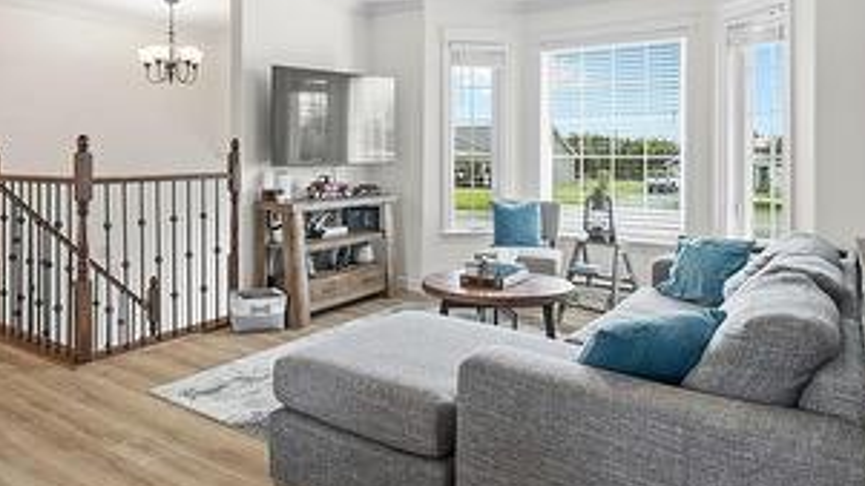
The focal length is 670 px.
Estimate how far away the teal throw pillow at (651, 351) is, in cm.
177.8
